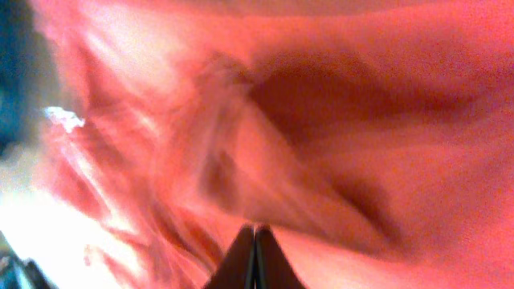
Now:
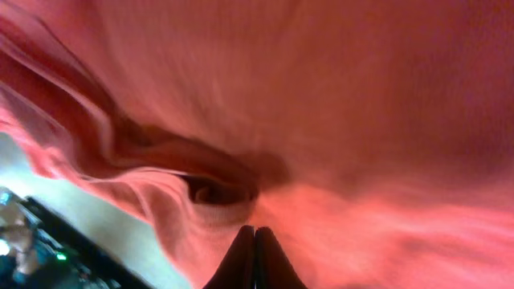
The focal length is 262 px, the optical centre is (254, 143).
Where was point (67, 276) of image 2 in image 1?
out of view
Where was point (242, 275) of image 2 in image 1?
on the gripper
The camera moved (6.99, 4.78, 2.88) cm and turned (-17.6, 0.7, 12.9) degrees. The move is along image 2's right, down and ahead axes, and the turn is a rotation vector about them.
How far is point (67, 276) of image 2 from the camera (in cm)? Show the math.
Same point in image 1: out of view, so can't triangulate
Depth by eye ≈ 41.5 cm
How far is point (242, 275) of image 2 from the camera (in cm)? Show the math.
Same point in image 1: it moves with the camera, so can't triangulate
Depth by eye ≈ 6.0 cm
